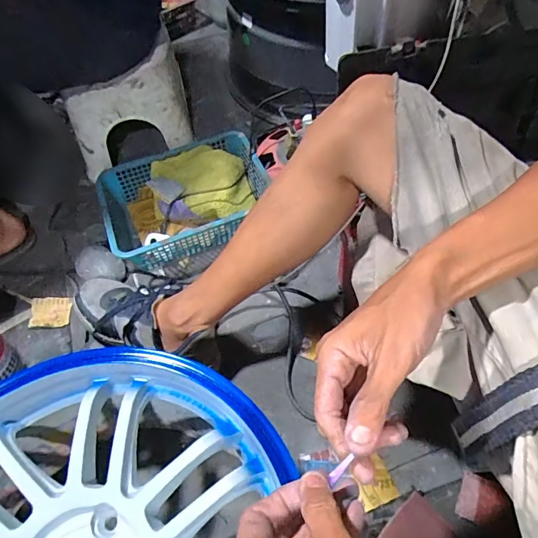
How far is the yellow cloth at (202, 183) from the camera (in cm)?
79.7
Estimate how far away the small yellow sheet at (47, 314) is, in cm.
73.1
